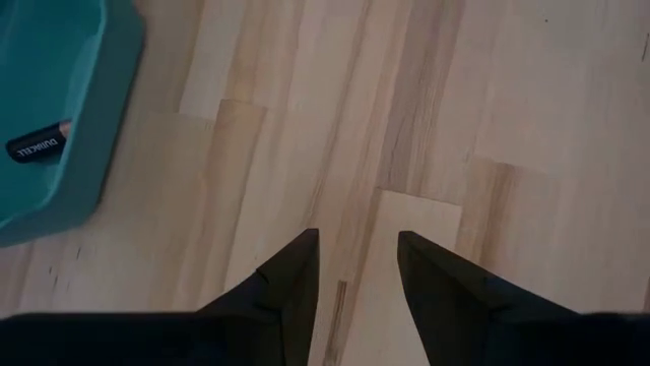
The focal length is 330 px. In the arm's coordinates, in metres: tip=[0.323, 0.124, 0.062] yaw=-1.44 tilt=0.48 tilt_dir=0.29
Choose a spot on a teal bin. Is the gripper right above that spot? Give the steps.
Teal bin: pixel (51, 121)
Where the gripper would land: (357, 237)
Error right in the picture ≈ -0.173 m
Error up in the picture ≈ 0.065 m
Picture right, in the arm's axes = (cos(yaw), sin(yaw)) = (cos(-1.44), sin(-1.44)) = (0.130, -0.991)
Picture up, in the arm's axes = (-sin(yaw), cos(yaw)) = (0.991, 0.130)
Move = error right * picture right + error up * picture up = -0.173 * (0.130, -0.991) + 0.065 * (0.991, 0.130) = (0.042, 0.180) m
New position = tip + move = (0.323, 0.124) + (0.042, 0.180) = (0.365, 0.304) m
Length of the move = sqrt(0.042^2 + 0.180^2) = 0.185 m
Lined up (within 0.02 m)? 0.185 >= 0.02, so no
